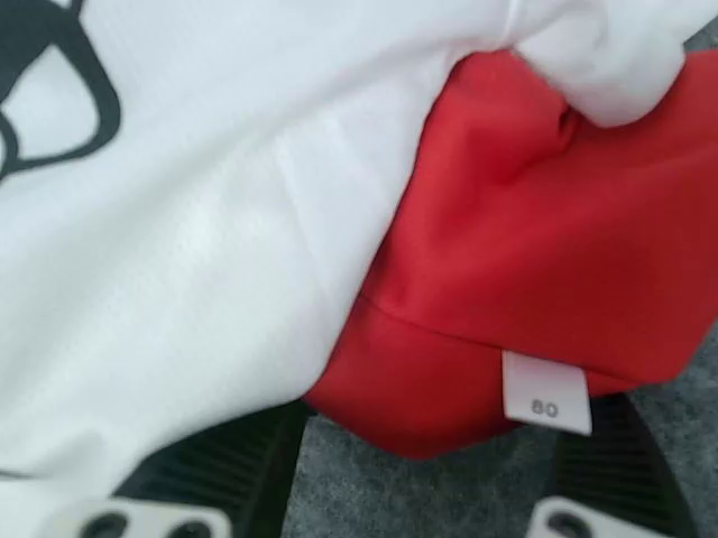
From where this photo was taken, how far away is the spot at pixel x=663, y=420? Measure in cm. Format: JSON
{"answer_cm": 13.0}
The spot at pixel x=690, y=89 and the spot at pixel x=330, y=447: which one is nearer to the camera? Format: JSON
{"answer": "spot at pixel x=690, y=89"}
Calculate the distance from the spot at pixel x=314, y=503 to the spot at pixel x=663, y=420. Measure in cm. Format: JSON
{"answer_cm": 9.2}
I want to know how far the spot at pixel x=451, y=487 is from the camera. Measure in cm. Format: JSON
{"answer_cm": 13.0}
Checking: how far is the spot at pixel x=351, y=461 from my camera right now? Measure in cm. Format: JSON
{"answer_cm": 13.2}
